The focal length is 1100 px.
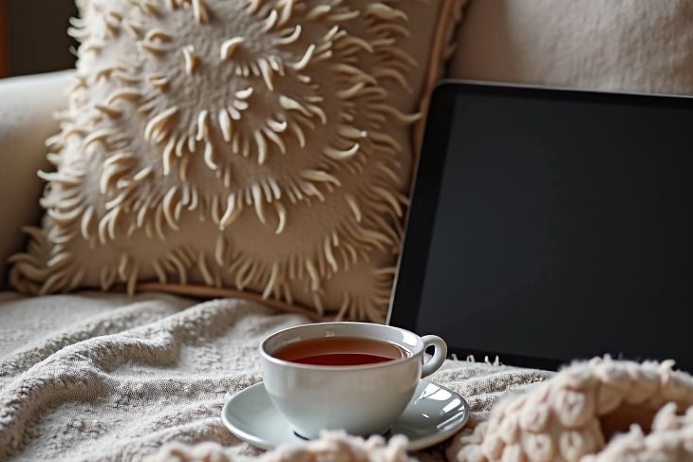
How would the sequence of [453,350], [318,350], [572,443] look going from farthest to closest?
[453,350], [318,350], [572,443]

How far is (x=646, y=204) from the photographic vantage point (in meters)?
1.04

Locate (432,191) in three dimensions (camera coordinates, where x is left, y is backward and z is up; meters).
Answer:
(-0.09, -1.13, 0.04)

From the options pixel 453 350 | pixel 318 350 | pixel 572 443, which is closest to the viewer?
pixel 572 443

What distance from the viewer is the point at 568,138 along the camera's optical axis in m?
1.09

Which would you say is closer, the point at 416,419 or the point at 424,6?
the point at 416,419

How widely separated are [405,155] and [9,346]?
438 mm

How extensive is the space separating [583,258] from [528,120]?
0.16m

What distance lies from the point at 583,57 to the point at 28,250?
642 mm

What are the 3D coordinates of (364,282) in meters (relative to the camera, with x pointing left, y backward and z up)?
(-0.02, -1.14, -0.05)

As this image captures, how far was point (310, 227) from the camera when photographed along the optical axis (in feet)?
3.71

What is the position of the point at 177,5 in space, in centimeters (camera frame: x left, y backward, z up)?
(18, -117, 24)

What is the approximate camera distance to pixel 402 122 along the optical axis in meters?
1.16

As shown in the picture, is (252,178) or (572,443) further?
(252,178)

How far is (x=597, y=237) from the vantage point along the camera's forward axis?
1.05 metres

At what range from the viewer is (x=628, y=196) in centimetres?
105

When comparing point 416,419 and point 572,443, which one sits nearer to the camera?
point 572,443

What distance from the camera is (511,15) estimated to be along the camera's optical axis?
119cm

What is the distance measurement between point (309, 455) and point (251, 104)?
523mm

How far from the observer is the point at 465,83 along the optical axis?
1172mm

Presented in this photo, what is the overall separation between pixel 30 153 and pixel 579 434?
81 cm

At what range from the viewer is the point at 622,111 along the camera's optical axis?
3.56ft

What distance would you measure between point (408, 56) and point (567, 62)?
168mm
